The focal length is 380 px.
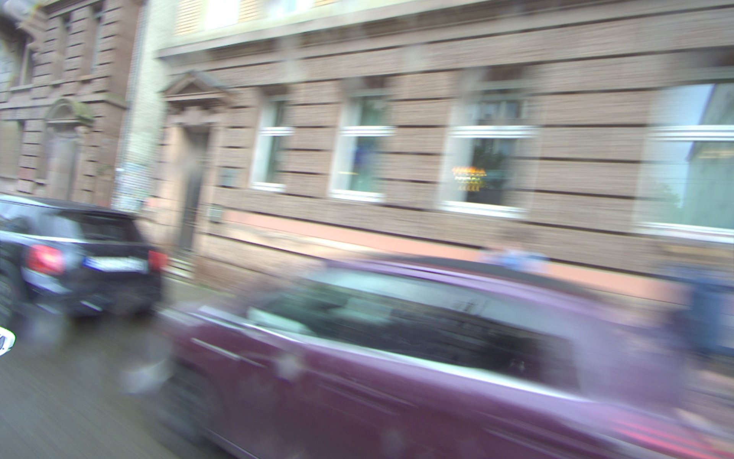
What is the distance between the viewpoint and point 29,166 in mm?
12851

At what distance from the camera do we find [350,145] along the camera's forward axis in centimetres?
686

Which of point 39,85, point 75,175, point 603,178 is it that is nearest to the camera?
point 603,178

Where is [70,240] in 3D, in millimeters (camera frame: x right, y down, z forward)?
(-3303, 2, 4179)

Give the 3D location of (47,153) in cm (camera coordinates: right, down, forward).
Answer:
(-1097, -285, 1289)

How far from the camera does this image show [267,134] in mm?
7829

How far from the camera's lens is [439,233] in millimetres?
5326

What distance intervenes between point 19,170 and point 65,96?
4.52 m

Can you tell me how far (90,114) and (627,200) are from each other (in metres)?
13.0

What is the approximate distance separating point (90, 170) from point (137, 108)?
2.21 meters

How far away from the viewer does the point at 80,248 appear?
4.15 m

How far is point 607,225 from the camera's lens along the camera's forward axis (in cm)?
434

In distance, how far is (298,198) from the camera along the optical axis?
22.3 feet

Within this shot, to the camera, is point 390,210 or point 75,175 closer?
point 390,210

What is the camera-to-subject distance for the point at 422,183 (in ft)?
18.4

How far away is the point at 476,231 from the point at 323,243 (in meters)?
2.54

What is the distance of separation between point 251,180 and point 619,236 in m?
6.42

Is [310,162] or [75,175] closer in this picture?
[310,162]

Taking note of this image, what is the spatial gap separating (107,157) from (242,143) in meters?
5.90

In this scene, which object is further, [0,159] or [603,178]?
[0,159]

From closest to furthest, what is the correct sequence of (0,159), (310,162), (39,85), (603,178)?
(603,178)
(310,162)
(39,85)
(0,159)

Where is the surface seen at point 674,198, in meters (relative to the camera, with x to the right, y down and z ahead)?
(3.64, -0.47, 4.49)

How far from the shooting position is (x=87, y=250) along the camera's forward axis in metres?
4.27
